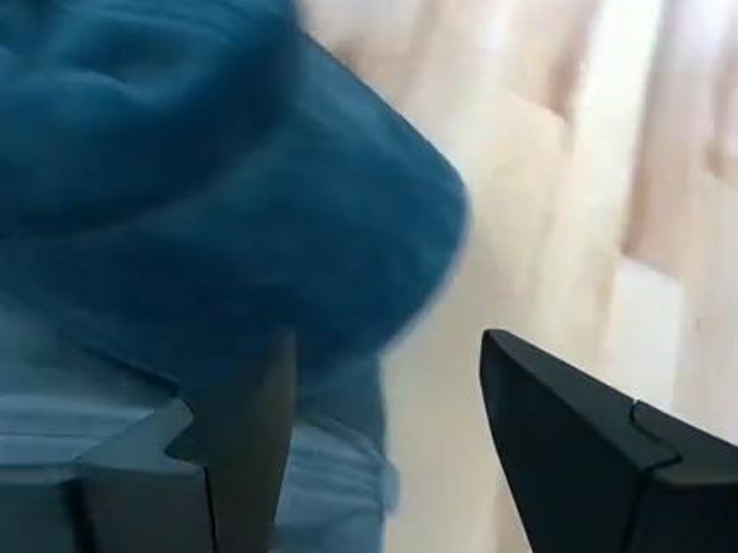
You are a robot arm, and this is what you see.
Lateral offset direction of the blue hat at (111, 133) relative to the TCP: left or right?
left
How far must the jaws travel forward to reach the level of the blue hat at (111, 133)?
approx. 1.5 in
